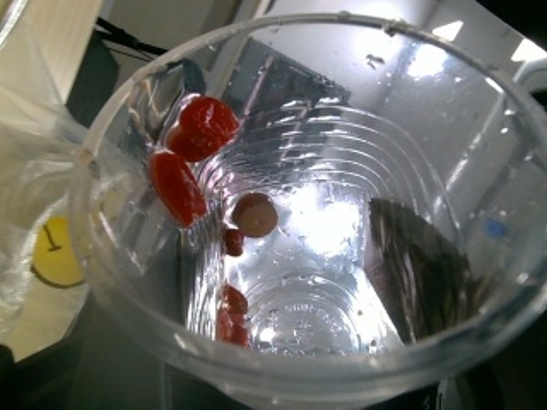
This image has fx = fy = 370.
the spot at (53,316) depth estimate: 280 mm
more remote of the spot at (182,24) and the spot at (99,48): the spot at (182,24)
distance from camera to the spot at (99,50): 1056 mm
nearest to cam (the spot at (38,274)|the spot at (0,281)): the spot at (0,281)
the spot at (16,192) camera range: 142 mm
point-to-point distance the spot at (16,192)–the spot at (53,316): 179 mm
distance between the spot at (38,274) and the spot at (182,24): 1474 mm
